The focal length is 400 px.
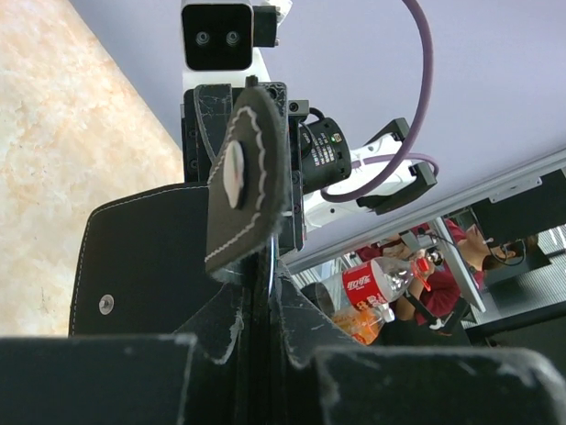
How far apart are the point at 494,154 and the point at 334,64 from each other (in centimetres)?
38.1

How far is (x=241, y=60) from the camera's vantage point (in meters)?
0.247

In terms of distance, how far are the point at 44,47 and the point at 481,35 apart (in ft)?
2.490

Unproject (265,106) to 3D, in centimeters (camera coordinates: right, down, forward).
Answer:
(-0.4, -2.1, 8.0)

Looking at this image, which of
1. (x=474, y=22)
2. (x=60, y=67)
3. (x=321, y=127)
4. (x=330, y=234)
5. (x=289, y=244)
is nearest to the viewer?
(x=289, y=244)

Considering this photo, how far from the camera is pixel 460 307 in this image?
1435mm

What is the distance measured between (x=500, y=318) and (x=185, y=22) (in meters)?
5.196

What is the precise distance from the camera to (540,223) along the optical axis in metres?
0.982

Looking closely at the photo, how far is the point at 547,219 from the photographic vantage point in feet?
3.202

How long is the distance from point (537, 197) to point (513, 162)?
204mm

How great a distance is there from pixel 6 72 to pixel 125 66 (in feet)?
1.098

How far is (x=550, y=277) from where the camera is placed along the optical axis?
454.3 centimetres

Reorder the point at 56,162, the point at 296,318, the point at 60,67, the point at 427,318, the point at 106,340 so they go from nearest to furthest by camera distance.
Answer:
the point at 106,340 → the point at 296,318 → the point at 56,162 → the point at 60,67 → the point at 427,318

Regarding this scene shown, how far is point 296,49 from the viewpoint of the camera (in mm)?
789

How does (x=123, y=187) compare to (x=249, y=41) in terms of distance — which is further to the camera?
(x=123, y=187)

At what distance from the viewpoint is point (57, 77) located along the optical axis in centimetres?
62.2

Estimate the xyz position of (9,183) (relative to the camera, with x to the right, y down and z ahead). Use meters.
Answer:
(-0.343, -0.037, 0.475)

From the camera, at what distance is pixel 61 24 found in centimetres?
68.4

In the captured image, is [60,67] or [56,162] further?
[60,67]

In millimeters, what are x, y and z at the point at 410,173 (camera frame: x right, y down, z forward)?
(152, -47, 483)

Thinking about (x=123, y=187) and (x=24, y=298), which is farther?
(x=123, y=187)

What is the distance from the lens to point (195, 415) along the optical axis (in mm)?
33

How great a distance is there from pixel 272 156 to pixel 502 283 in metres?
5.401
